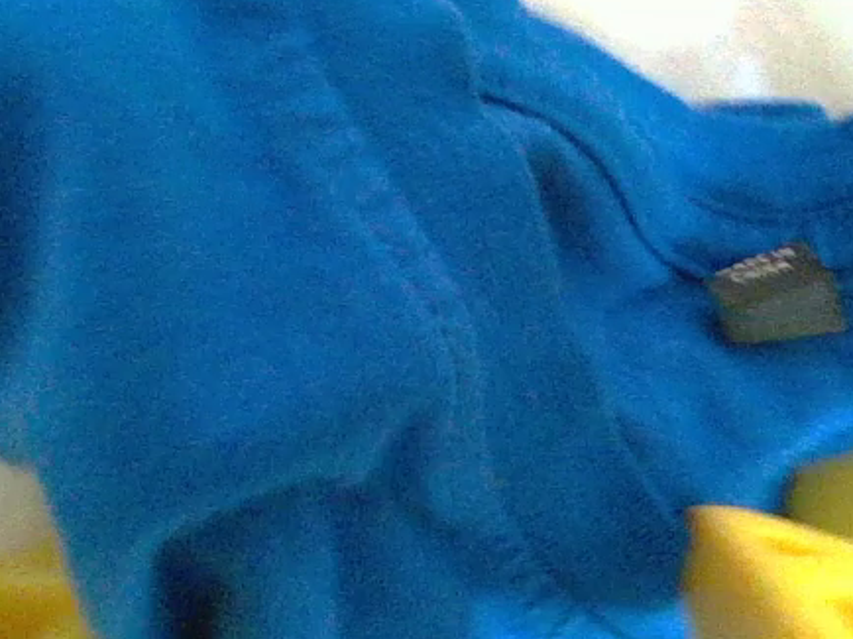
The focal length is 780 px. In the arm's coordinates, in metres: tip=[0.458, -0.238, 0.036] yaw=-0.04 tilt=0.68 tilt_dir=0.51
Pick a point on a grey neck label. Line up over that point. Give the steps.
Grey neck label: pixel (773, 293)
Spot straight below the gripper: (457, 542)
Offset right in the image ≈ 0.050 m
Offset up in the image ≈ 0.027 m
Image right, in the arm's axes = (cos(yaw), sin(yaw)) = (cos(-0.04), sin(-0.04)) = (0.999, -0.040)
Image up, in the arm's axes = (-sin(yaw), cos(yaw)) = (0.040, 0.999)
Move = offset right × image right + offset up × image up = 0.050 × (0.999, -0.040) + 0.027 × (0.040, 0.999) = (0.051, 0.025) m
Goal = tip + move = (0.458, -0.238) + (0.051, 0.025) = (0.509, -0.213) m
Length of the move = √(0.051² + 0.025²) = 0.057 m
Lined up before the move (within 0.02 m)? 0.057 ≥ 0.02, so no
